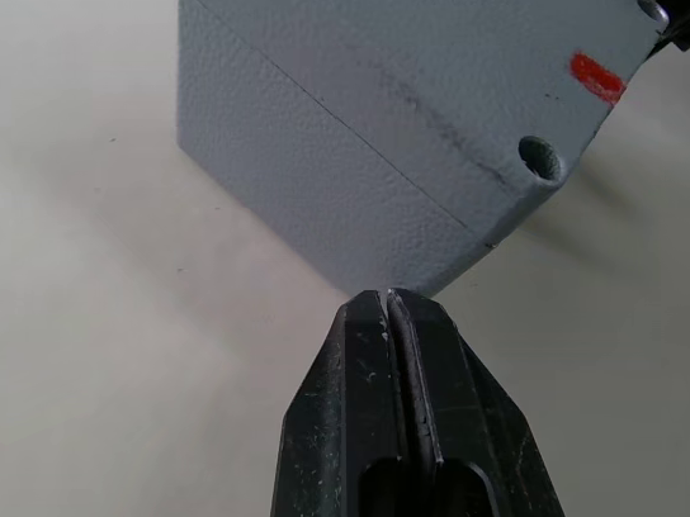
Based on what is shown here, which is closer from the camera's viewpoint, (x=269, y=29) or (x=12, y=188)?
(x=269, y=29)

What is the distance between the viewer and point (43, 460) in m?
0.084

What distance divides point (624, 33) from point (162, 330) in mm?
110

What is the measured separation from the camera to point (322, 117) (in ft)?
0.276

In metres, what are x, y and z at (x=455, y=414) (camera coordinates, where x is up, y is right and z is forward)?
(-0.019, 0.014, 0.061)

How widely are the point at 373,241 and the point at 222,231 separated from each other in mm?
40

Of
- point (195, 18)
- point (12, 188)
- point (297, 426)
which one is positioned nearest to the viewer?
point (297, 426)

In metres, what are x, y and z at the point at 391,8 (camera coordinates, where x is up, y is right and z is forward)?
(0.039, 0.007, 0.078)

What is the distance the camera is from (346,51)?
0.075m

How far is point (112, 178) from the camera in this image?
114 millimetres

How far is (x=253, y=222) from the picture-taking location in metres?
0.120

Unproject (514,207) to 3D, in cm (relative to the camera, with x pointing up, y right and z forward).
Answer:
(0.7, 2.5, 7.3)

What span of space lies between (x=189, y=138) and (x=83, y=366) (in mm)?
54

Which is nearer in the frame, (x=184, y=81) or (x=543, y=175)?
(x=543, y=175)

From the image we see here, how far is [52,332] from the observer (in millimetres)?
95

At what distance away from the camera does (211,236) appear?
0.115 m

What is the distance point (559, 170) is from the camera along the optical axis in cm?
7.1

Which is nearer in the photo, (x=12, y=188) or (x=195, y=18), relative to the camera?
(x=195, y=18)

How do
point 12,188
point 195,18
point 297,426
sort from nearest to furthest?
point 297,426, point 195,18, point 12,188

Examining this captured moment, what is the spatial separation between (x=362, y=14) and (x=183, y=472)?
8.4 centimetres

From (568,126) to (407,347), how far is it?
42 mm

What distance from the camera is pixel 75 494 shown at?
3.28 inches

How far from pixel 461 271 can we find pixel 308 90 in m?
0.040
